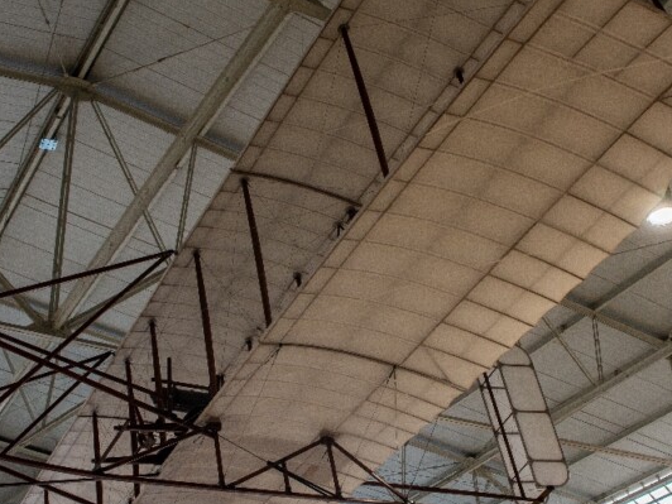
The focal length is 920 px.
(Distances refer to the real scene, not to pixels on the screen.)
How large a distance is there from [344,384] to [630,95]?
14.3ft

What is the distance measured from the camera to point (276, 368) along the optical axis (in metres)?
9.24

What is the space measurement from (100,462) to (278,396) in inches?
99.2

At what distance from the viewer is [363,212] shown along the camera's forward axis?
7.51 metres

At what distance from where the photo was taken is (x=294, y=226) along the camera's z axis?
925 centimetres

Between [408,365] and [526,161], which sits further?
[408,365]

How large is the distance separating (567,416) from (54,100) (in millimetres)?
15652

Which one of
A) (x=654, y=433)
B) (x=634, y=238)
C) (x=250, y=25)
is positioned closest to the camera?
(x=250, y=25)

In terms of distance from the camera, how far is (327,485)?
451 inches

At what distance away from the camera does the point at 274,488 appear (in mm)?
11348

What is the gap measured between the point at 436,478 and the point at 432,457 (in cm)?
67

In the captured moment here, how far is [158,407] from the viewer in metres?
9.47

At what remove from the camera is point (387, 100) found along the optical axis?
8296 mm

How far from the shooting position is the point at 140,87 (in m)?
16.3

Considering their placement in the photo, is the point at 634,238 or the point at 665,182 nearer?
the point at 665,182

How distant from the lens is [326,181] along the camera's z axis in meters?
8.89

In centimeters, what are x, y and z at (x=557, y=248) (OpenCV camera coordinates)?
(199, -3, 822)

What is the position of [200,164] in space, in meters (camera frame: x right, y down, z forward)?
(-2.57, -1.63, 17.59)

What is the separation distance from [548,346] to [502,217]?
639 inches

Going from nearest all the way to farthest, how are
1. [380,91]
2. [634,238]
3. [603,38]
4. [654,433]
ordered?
1. [603,38]
2. [380,91]
3. [634,238]
4. [654,433]

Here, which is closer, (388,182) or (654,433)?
(388,182)

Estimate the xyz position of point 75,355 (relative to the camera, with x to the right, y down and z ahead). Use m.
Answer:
(-6.43, 2.57, 22.69)

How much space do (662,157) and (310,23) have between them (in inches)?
332
